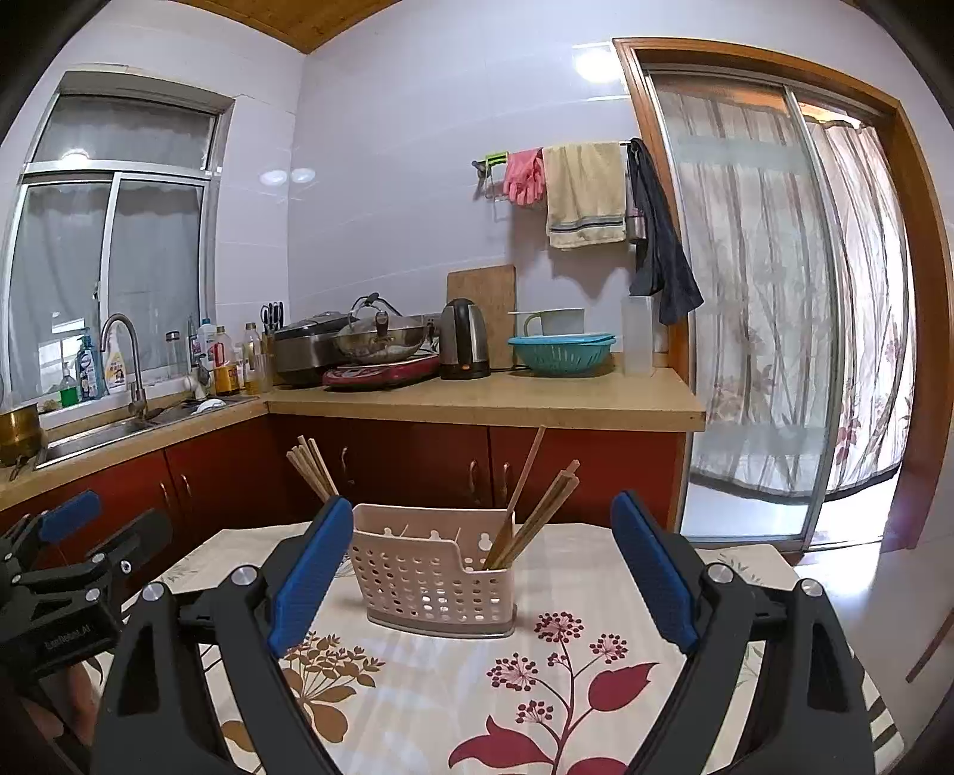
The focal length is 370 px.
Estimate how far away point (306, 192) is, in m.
1.49
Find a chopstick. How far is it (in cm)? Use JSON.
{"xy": [492, 555], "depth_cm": 36.5}
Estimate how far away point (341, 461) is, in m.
0.91
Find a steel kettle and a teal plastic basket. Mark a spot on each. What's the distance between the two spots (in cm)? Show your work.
Steel kettle: at (462, 326), depth ≈ 99.8 cm
Teal plastic basket: at (564, 356), depth ≈ 92.5 cm
Offset in the image plane ≈ 28.3 cm
Depth offset = 99.8 - 92.5 = 7.3 cm
Total distance = sqrt(offset in the image plane^2 + depth offset^2) = sqrt(28.3^2 + 7.3^2) = 29.2 cm
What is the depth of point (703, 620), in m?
0.06
